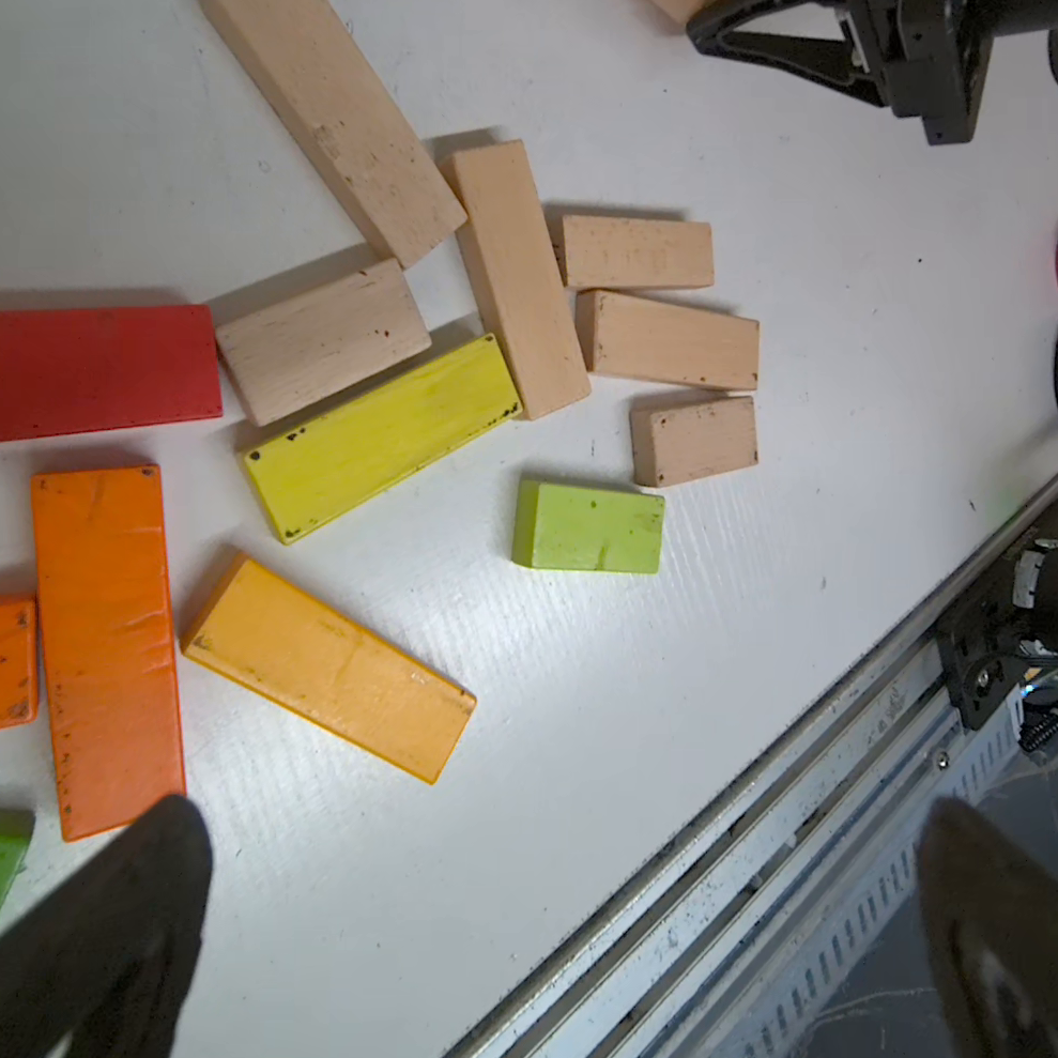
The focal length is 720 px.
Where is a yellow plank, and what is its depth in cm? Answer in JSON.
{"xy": [272, 639], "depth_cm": 20.6}
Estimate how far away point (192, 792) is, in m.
0.21
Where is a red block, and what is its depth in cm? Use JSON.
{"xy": [101, 367], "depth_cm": 18.3}
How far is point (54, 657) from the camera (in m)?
0.18
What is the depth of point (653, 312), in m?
0.28
